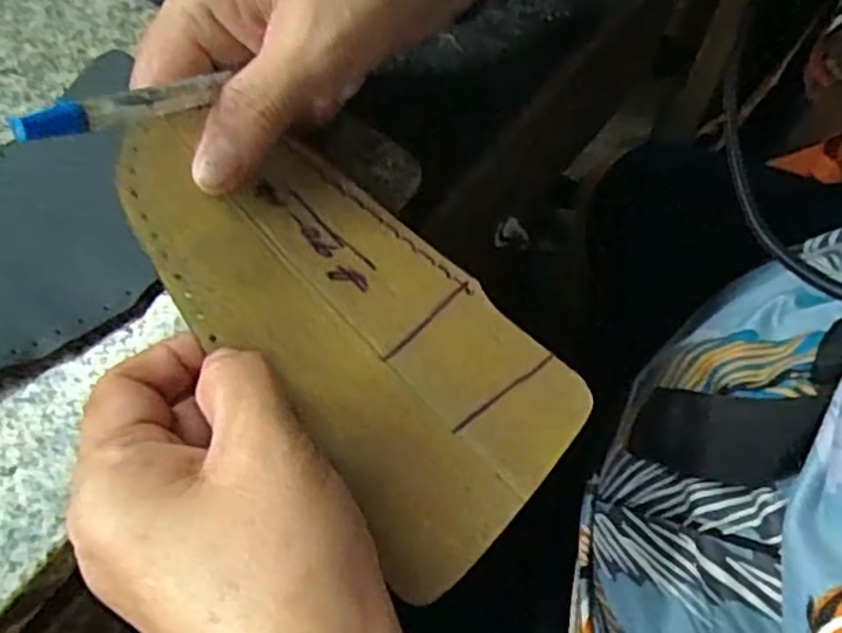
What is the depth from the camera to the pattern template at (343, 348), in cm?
24.5
